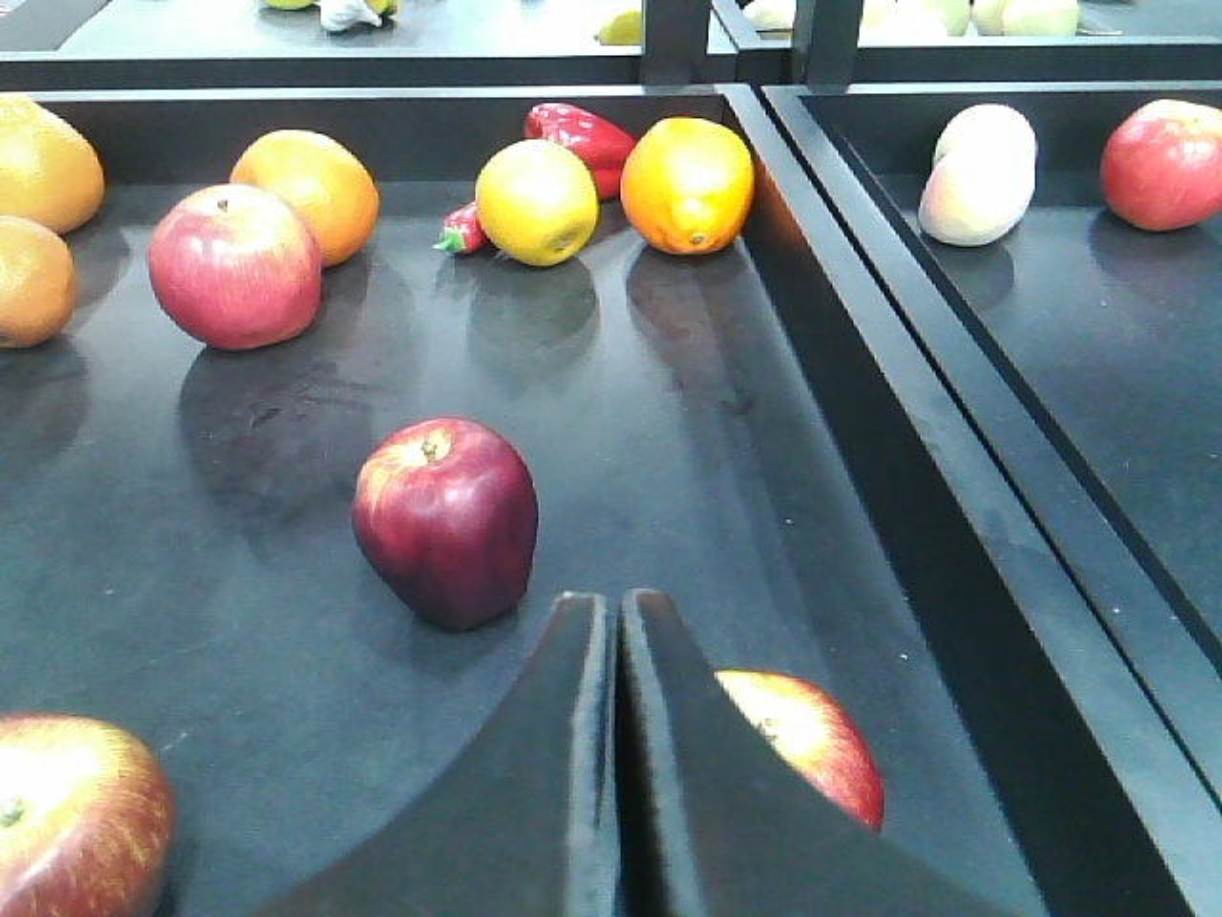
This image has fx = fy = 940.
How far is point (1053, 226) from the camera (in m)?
0.72
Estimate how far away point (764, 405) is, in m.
0.54
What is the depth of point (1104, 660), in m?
0.32
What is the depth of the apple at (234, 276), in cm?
55.0
